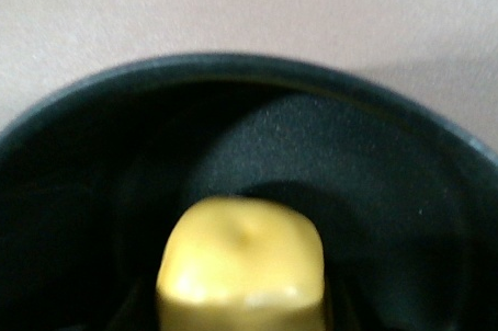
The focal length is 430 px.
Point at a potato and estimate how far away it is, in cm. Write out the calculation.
Location: (242, 295)
Edges: (156, 298), (325, 298)
Apparent span = 325 − 156 = 169 px
Real span ≈ 5.3 cm
Distance from the camera = focal length × real span / apparent span = 430 × 5.3 / 169 = 13.5 cm
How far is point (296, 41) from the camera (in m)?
0.162
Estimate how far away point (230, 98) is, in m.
0.165
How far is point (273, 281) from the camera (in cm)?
12.9
